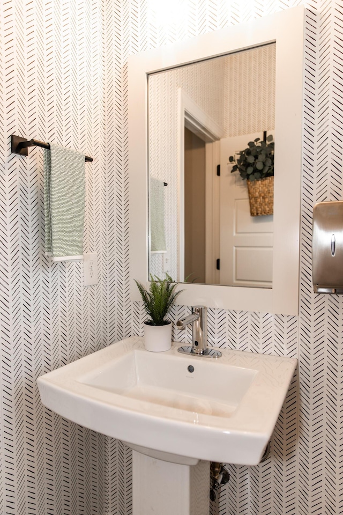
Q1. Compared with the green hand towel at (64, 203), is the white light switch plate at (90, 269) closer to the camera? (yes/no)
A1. No.

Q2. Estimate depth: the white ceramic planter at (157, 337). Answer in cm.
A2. The camera is 147.5 cm from the white ceramic planter at (157, 337).

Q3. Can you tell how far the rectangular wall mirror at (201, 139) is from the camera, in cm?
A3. Looks like 152.7 cm.

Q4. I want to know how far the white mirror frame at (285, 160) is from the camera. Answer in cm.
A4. 137.8 cm.

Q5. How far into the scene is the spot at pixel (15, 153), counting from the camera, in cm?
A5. Around 132.8 cm.

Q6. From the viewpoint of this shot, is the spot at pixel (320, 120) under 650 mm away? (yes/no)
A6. No.

